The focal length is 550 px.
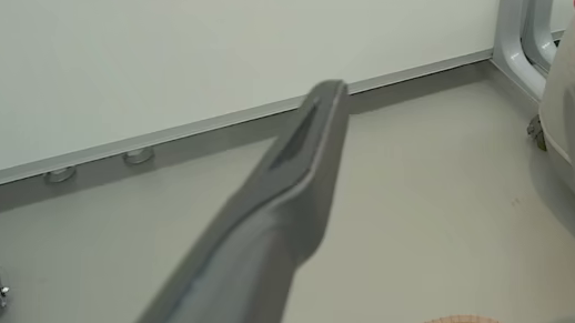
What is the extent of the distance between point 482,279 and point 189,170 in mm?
426

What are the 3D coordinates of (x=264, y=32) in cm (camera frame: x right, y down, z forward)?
(-2.9, -16.7, 71.5)

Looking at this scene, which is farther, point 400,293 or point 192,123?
point 192,123

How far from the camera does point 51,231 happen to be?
30.33 inches

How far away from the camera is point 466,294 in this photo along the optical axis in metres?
0.628

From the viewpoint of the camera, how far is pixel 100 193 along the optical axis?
809mm

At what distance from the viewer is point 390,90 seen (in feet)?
2.989

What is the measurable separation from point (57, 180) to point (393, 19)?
501mm

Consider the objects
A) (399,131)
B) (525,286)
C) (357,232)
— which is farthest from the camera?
(399,131)

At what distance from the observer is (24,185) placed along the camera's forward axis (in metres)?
0.835

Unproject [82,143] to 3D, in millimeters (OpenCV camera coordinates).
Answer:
(-242, -27, 750)

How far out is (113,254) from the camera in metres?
0.733

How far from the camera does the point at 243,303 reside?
71mm

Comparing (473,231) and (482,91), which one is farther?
(482,91)

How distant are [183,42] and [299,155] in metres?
0.636

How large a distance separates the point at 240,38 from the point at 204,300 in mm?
665

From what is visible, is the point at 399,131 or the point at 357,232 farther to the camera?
the point at 399,131

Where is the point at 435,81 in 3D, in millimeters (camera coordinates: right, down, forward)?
(255, -137, 918)

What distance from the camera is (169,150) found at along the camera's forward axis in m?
0.854

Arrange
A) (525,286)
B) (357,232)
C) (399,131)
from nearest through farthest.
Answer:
(525,286)
(357,232)
(399,131)

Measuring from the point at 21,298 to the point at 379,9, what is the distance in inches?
21.23

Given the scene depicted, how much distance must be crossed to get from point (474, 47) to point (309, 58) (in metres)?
0.286

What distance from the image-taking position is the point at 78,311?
0.685 m
